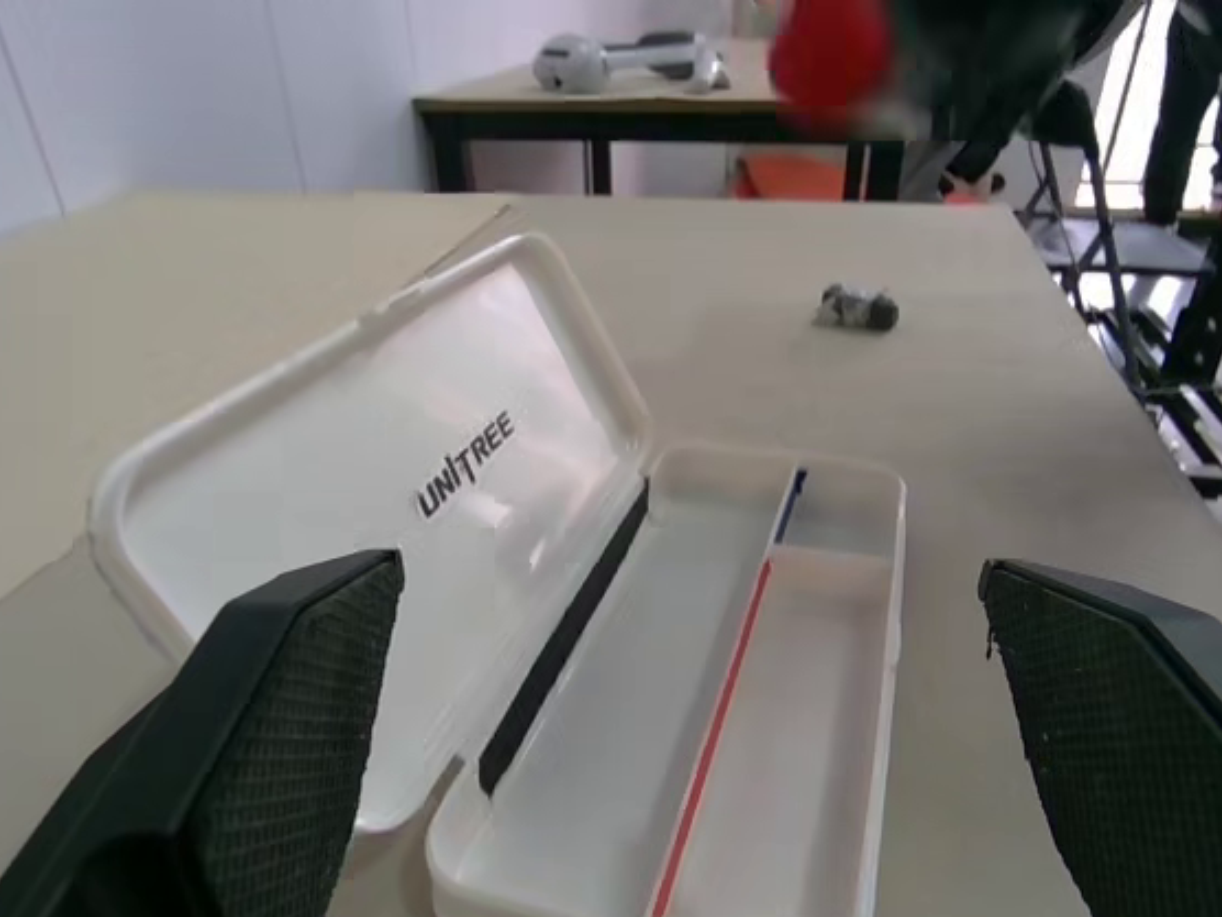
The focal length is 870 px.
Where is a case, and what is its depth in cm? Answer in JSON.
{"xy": [647, 638], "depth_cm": 25.5}
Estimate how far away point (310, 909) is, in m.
0.07
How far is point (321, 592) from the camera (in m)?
0.08
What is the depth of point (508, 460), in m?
0.25
